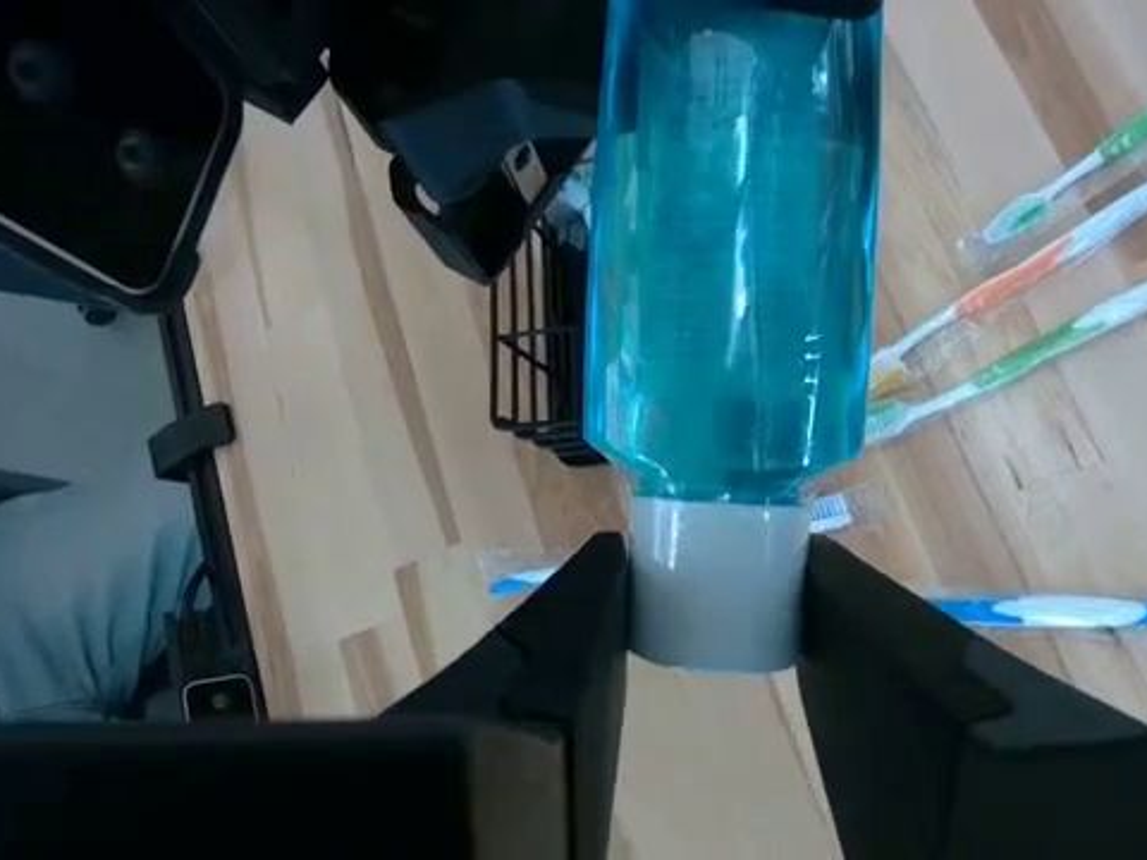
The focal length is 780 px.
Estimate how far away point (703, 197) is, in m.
0.087
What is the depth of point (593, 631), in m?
0.074
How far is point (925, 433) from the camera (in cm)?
36.7
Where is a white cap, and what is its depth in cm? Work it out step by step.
Position in the image: (718, 553)
Opposite edges: (710, 670), (721, 506)
Size in pixels = sqrt((721 - 710)**2 + (670 - 506)**2) = 164 px
Actual size ~ 1.9 cm
Depth = focal length * actual size / size in pixels = 780 * 1.9 / 164 = 9.0 cm
